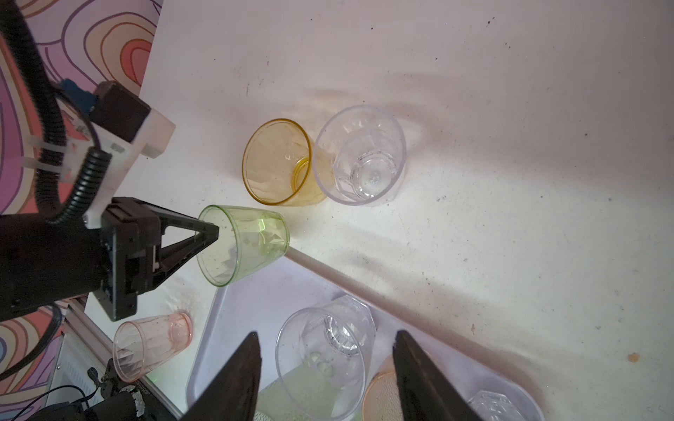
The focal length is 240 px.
**Question:** After turning this image 90 degrees to the right, is the pink translucent tumbler in the top or bottom half? Return JSON.
**Answer:** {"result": "top"}

**Question:** If an object at the centre and the pink translucent tumbler were listed from right to left, would the pink translucent tumbler be listed after or before the centre object? Return JSON.
**Answer:** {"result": "after"}

